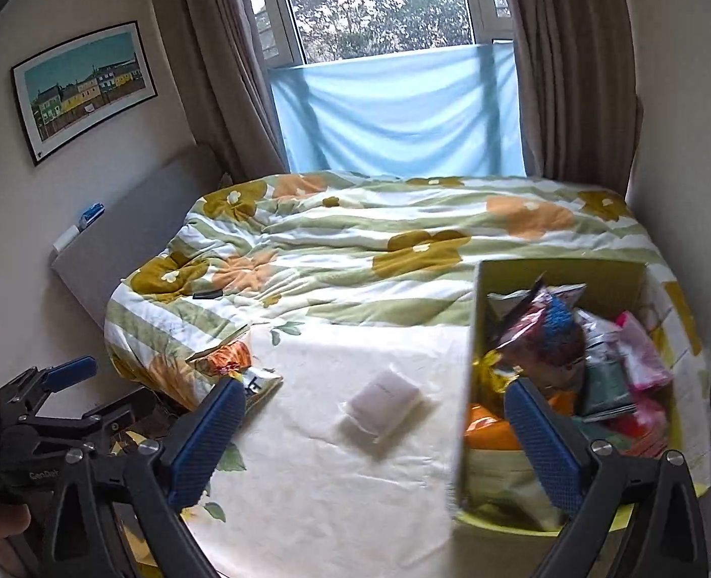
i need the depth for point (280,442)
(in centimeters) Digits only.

37.7

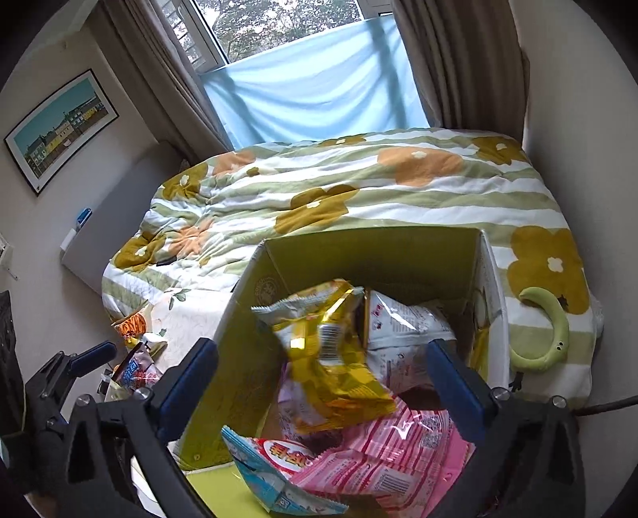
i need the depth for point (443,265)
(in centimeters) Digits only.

23.3

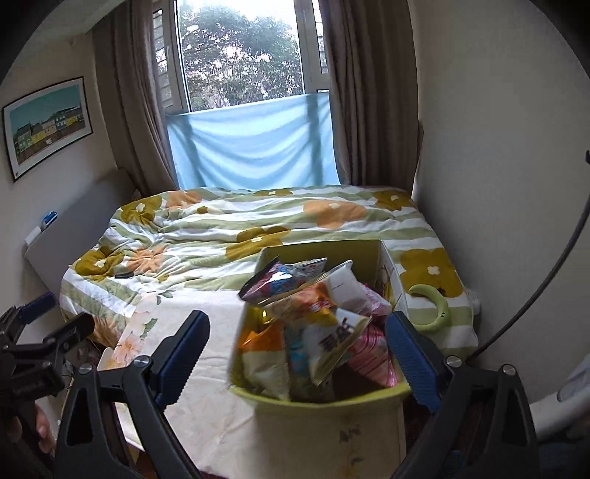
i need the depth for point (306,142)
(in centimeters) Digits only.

144.8

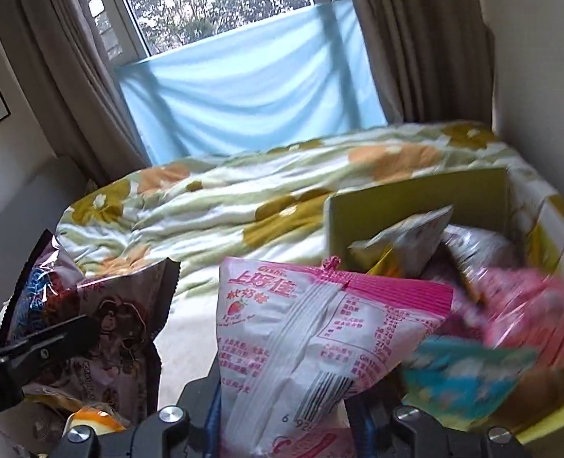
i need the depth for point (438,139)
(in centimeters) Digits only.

105.7

